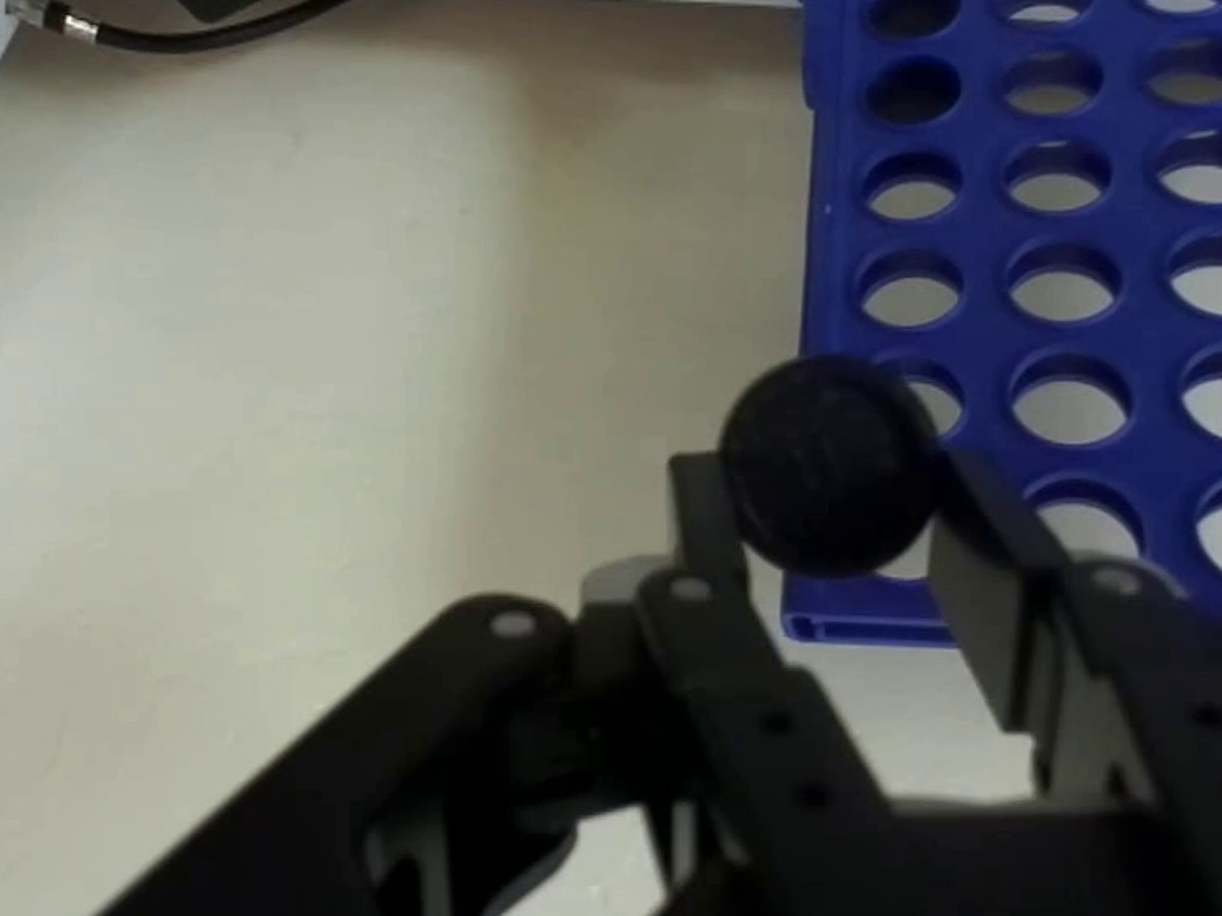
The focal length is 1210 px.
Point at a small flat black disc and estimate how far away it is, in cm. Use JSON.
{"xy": [827, 462], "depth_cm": 16.8}
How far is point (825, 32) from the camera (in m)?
0.334
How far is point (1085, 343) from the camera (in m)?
0.264
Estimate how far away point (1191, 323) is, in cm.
25.9
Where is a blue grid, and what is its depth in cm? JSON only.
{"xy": [1136, 172], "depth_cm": 28.5}
